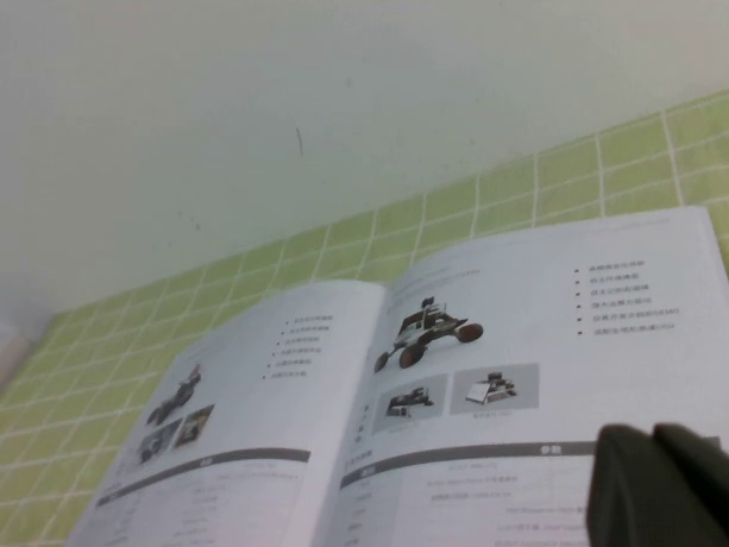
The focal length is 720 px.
For this image, determine the depth of the page seen at (541, 329).
A: 8.6 cm
B: 39.2 cm
C: 83.7 cm
D: 18.3 cm
B: 39.2 cm
If I'm looking through this camera, how far away is pixel (347, 272)?
A: 57.2 cm
B: 101.5 cm
C: 180.1 cm
A: 57.2 cm
Pixel (566, 12) — depth?
A: 87.6 cm
B: 50.0 cm
C: 268.6 cm
D: 153.4 cm
B: 50.0 cm
Kindly provide the distance between the page seen at (541, 329) and pixel (566, 12).
A: 23.9 cm
B: 2.4 cm
C: 11.1 cm
D: 5.1 cm
A: 23.9 cm
Estimate how far from the lens pixel (653, 5) is.
A: 86.3 cm
B: 27.6 cm
C: 48.8 cm
D: 15.6 cm
C: 48.8 cm
So which is further, pixel (533, 209) or pixel (57, 276)?
A: pixel (57, 276)
B: pixel (533, 209)
A: pixel (57, 276)
Q: distance between pixel (533, 209) and pixel (57, 276)?
A: 34.8 cm
B: 49.6 cm
B: 49.6 cm
